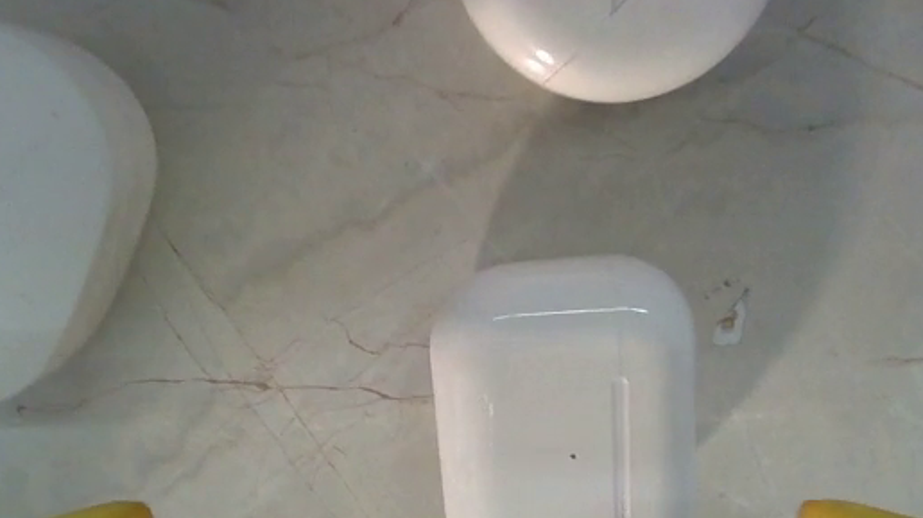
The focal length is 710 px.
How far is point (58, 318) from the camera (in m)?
0.104
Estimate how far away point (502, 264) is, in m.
0.128
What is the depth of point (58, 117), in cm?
9.7
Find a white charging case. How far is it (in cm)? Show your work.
Location: (565, 416)
Edge pixels: (436, 426), (694, 416)
Apparent span = sqrt((694 - 436)**2 + (426 - 416)**2) = 258 px
Actual span ~ 4.4 cm
Distance from the camera = focal length * actual span / apparent span = 710 * 4.4 / 258 = 12.1 cm
